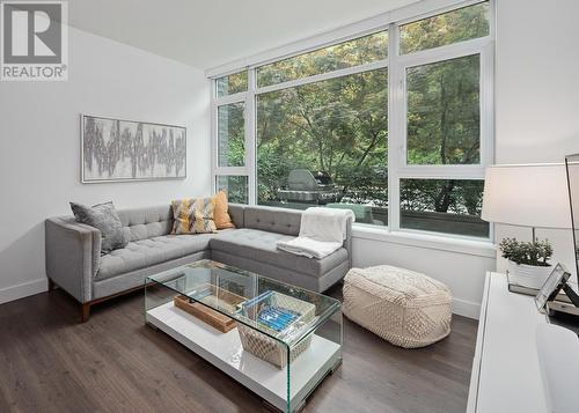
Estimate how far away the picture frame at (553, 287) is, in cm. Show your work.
Endpoints: (564, 267), (537, 309)
Physical size ≈ 22.0 cm
Apparent size = √((564 - 537)² + (309 - 267)²) = 50 px
Focal length ≈ 300 px
Distance = focal length · physical size / apparent size = 300 · 22.0 / 50 = 132.0 cm
